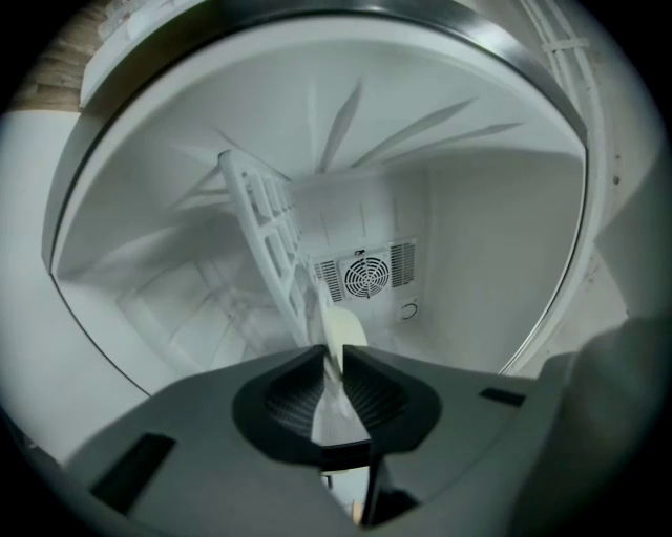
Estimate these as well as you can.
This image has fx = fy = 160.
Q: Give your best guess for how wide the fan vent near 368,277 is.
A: ~8.1 cm.
